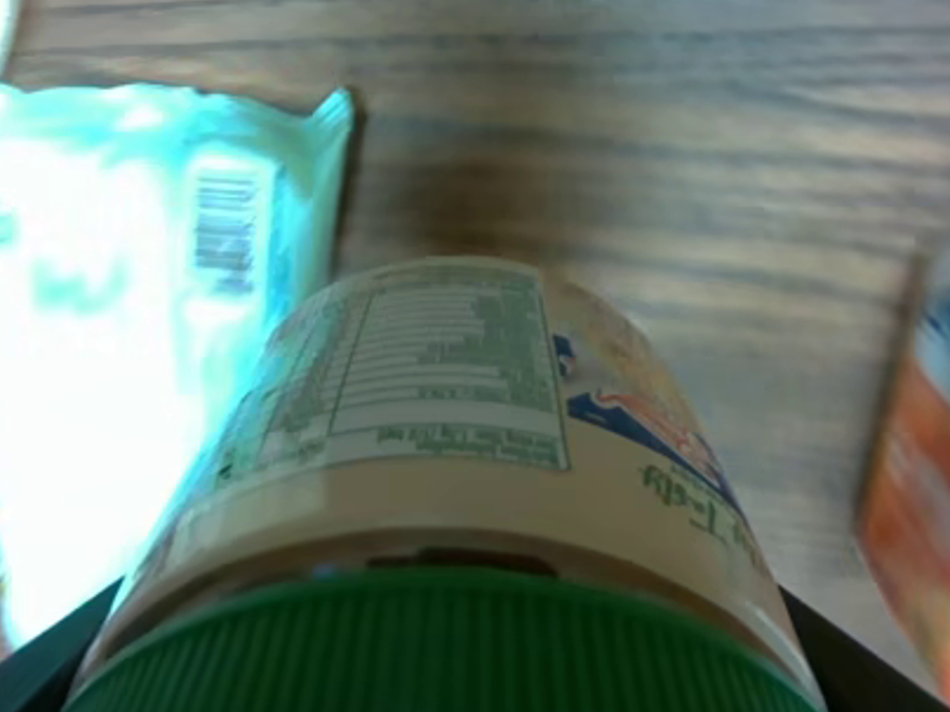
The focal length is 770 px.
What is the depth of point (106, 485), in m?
0.16
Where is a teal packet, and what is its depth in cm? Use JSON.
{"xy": [146, 200], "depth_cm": 14.3}
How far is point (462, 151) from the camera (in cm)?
15.2
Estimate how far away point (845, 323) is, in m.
0.16
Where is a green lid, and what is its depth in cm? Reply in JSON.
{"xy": [393, 659], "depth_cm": 4.9}
